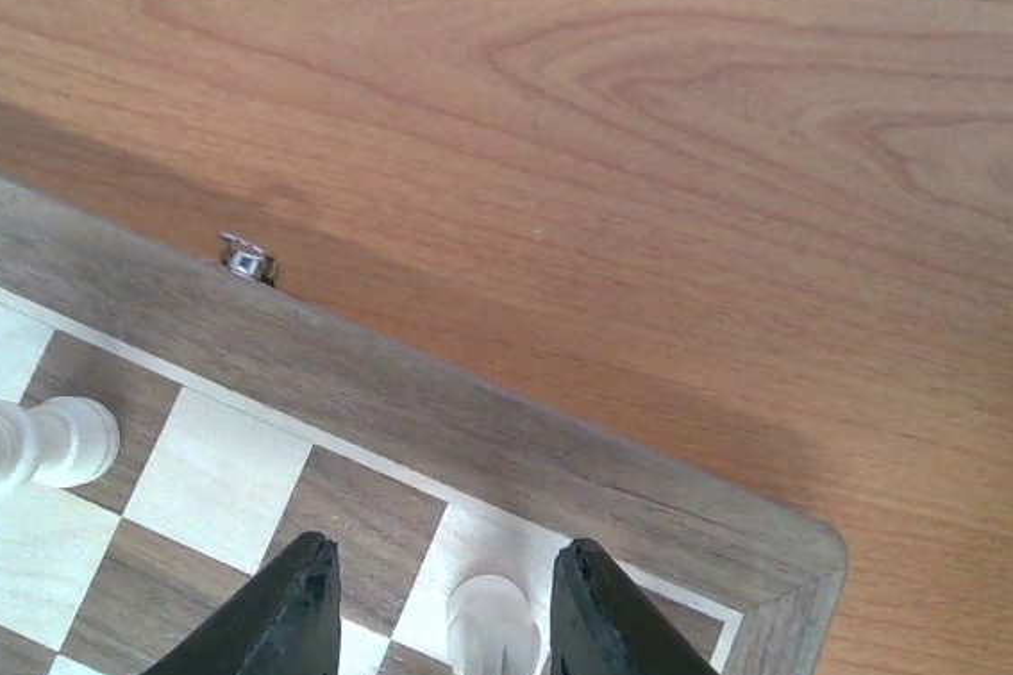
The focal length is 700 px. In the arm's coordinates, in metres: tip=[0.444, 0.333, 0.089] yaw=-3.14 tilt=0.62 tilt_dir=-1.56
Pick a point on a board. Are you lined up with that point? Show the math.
Board: at (410, 393)
Going straight down, the gripper lands at: (457, 516)
Offset right in the image ≈ -0.010 m
Offset up in the image ≈ 0.025 m
Image right, in the arm's axes = (cos(yaw), sin(yaw)) = (cos(-3.14), sin(-3.14)) = (-1.000, -0.002)
Image up, in the arm's axes = (-sin(yaw), cos(yaw)) = (0.002, -1.000)
Move = offset right × image right + offset up × image up = -0.010 × (-1.000, -0.002) + 0.025 × (0.002, -1.000) = (0.010, -0.025) m
Target = tip + move = (0.444, 0.333) + (0.010, -0.025) = (0.454, 0.308) m
Length of the move = √(0.010² + (-0.025)²) = 0.027 m
Lined up (within 0.02 m)? 0.027 ≥ 0.02, so no
